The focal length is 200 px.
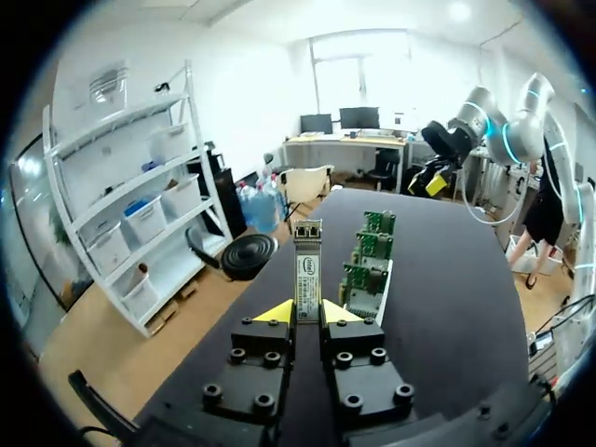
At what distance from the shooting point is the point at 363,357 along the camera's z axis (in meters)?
0.071

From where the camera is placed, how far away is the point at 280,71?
8.013 feet

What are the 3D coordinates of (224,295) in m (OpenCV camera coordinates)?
(-0.640, 0.527, 1.366)

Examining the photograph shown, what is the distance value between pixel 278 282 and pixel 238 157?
226.3 centimetres

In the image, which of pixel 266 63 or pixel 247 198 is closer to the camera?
pixel 247 198

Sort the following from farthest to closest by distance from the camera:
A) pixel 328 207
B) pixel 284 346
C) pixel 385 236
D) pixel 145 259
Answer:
pixel 145 259
pixel 328 207
pixel 385 236
pixel 284 346

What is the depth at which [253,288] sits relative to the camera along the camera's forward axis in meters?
0.428

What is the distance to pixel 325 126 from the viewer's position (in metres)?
2.994

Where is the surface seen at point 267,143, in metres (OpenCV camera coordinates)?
(-0.584, -1.241, 2.672)

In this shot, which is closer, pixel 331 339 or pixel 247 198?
pixel 331 339

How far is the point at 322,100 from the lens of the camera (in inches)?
116.18

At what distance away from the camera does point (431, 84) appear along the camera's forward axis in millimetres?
1844

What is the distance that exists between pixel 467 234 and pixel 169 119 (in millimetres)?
2211

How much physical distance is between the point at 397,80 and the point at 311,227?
3.310 metres

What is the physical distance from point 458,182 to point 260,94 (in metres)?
3.151

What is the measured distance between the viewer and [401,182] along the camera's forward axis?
7.702 ft

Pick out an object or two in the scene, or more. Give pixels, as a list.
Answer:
- held module (306, 264)

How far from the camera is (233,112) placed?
2.006 m
